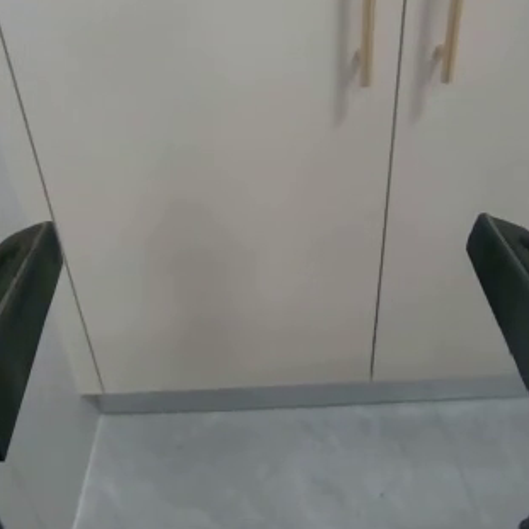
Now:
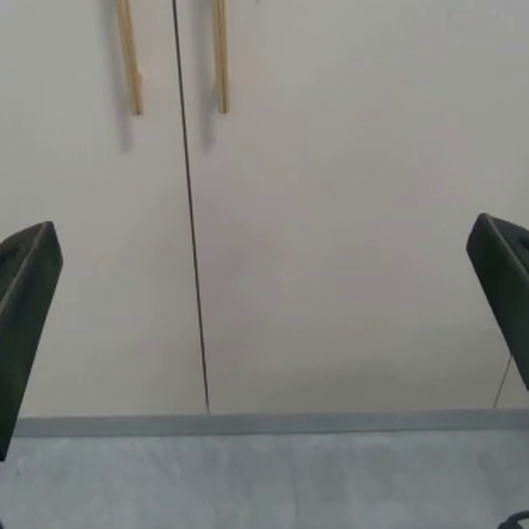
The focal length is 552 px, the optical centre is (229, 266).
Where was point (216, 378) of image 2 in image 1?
[383, 345]
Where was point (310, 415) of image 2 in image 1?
[460, 382]
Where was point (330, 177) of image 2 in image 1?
[524, 143]
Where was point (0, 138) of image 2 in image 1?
[225, 113]
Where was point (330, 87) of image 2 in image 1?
out of view
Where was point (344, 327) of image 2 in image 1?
hidden
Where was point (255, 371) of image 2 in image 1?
[421, 337]
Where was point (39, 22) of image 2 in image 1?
[282, 1]
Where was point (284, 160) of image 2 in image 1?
[484, 128]
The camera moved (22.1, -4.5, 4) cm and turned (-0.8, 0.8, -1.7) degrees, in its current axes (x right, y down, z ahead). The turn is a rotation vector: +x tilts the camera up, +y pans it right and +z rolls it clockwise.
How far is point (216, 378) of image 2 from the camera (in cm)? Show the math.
Same point in image 1: (383, 345)
Lens distortion: small
With the camera's turn undone = (383, 345) rotated by (0.8, -0.8, 1.7) degrees = (372, 341)
Shift in x = 372 - 216 = 156 px
Pixels from centre = 372 - 229 = 143 px
Depth = (focal length * move right - pixels from centre * move ahead) / shift = (552 * 22.1 - 143 * 4) / 156 = (12199.2 - 572) / 156 = 11627.2 / 156 = 74.5 cm
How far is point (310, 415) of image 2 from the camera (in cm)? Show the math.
Same point in image 1: (460, 382)
Lens distortion: small
With the camera's turn undone = (460, 382) rotated by (0.8, -0.8, 1.7) degrees = (447, 380)
Shift in x = 447 - 310 = 137 px
Pixels from centre = 447 - 229 = 218 px
Depth = (focal length * move right - pixels from centre * move ahead) / shift = (552 * 22.1 - 218 * 4) / 137 = (12199.2 - 872) / 137 = 11327.2 / 137 = 82.7 cm
